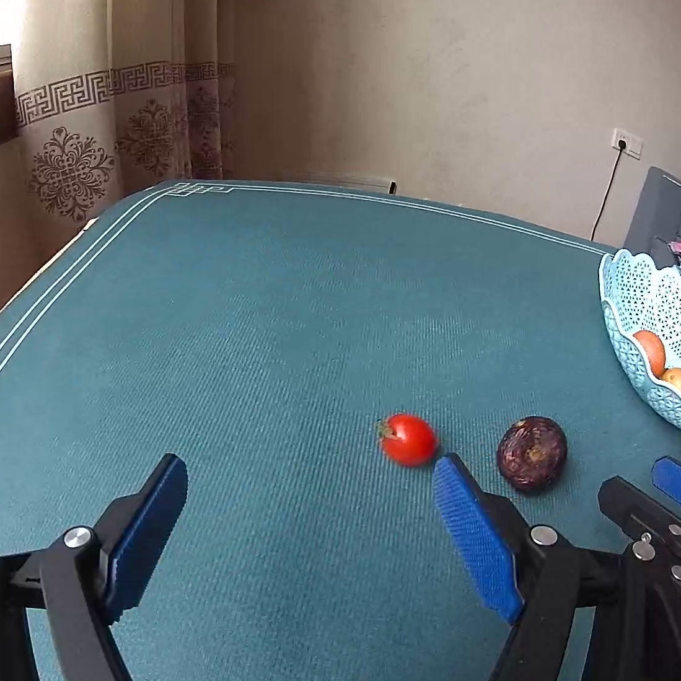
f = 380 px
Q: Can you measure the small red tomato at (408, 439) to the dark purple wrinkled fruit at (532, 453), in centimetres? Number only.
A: 6.9
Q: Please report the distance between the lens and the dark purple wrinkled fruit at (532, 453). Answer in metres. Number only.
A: 0.168
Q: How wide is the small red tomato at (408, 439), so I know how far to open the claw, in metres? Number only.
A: 0.030
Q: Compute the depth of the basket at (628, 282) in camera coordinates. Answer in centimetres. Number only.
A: 27.6
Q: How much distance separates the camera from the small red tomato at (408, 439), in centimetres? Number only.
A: 17.3
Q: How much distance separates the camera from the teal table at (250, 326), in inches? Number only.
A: 9.8
